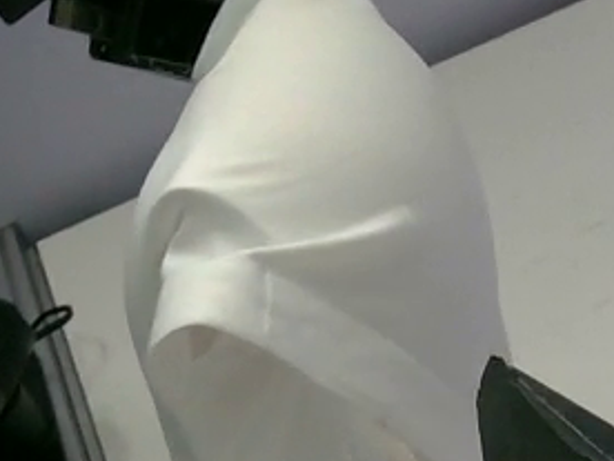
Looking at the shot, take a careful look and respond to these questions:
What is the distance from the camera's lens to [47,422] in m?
0.66

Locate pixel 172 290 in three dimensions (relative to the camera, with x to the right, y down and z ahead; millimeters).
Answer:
(-31, 14, 198)

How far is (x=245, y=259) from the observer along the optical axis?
19.4 cm

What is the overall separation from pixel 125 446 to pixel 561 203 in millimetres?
407

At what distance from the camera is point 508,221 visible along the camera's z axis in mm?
742

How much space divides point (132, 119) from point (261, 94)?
27.23 inches

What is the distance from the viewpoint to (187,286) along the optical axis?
0.639 feet

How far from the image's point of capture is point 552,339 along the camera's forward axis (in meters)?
0.64

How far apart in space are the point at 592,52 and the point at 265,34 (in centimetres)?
74.1

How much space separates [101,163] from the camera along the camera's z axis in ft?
2.93

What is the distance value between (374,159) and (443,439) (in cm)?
7.1

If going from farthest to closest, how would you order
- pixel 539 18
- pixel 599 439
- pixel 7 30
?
pixel 539 18, pixel 7 30, pixel 599 439

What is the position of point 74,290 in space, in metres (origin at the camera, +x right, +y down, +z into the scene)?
(-0.215, 0.056, 0.797)

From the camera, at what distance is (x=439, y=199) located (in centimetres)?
21.6

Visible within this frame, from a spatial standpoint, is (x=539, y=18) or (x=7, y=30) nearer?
(x=7, y=30)

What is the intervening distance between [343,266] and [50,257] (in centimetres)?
69.3

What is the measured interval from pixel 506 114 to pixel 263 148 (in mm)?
682

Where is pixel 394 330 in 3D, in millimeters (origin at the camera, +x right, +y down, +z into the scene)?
(21, 24, 209)

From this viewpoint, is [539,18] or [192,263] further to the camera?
[539,18]

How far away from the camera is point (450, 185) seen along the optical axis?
0.22 metres

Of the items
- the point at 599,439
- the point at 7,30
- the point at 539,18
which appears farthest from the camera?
the point at 539,18

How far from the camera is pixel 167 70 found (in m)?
0.28
